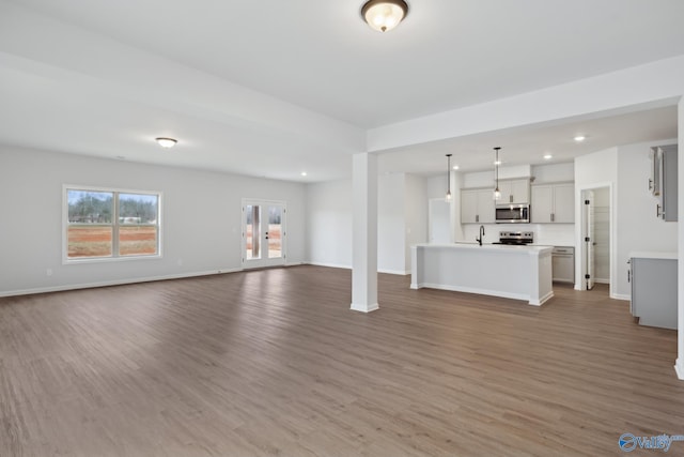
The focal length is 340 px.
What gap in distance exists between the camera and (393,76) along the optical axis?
3.41 metres

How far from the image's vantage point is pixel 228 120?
3.63 meters

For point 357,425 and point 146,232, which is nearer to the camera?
point 357,425

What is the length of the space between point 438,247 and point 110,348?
18.5 ft

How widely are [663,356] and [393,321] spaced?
2840 mm

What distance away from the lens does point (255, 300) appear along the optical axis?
20.2ft

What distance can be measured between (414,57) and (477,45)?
20.4 inches

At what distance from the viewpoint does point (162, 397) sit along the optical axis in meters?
2.67

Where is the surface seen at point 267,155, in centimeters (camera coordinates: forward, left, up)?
(714, 154, 151)

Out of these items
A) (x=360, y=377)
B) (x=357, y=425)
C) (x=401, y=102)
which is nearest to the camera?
(x=357, y=425)

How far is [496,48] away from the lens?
2.87 meters

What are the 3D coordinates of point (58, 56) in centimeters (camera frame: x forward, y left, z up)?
(247, 204, 124)

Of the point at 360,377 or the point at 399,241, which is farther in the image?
the point at 399,241

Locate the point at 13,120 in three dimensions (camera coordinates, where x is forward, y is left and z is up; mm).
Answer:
(4840, 4636, 1523)

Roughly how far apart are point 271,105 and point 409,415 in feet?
11.0

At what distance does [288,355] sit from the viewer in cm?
353

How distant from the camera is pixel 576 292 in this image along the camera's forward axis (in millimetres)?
6746

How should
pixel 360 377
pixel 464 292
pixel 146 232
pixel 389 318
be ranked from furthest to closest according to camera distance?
1. pixel 146 232
2. pixel 464 292
3. pixel 389 318
4. pixel 360 377

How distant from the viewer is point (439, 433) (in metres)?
2.21

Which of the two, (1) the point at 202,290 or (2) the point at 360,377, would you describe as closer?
(2) the point at 360,377

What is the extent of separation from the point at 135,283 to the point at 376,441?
7.56 metres

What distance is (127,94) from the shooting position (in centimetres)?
288

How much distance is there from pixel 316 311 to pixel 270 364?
2009mm
